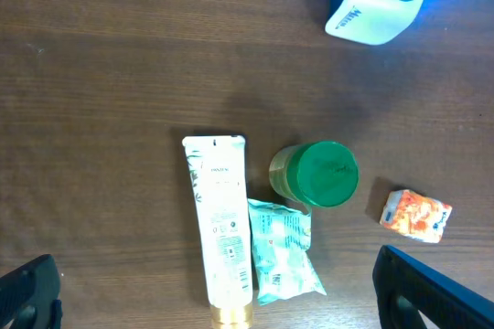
[request] Packing a shelf left to right in the order shown in the photo, does the white tube go in after or before the green-lidded jar?
[reply] Before.
[request] If a scanner moves across this frame left to right, which of the white tube or the green-lidded jar gets scanned earlier?
[reply] The white tube.
